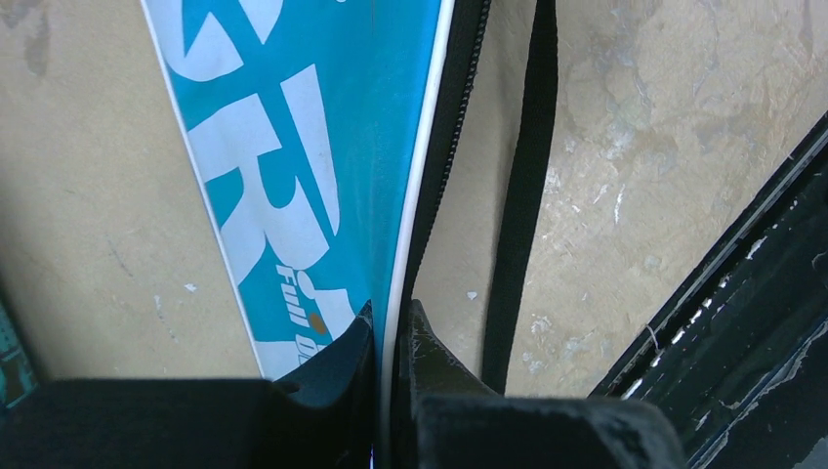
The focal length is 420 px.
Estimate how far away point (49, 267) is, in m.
0.24
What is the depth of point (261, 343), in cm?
24.5
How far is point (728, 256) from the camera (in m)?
0.25
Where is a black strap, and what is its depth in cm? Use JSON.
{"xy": [527, 178], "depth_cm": 24.2}
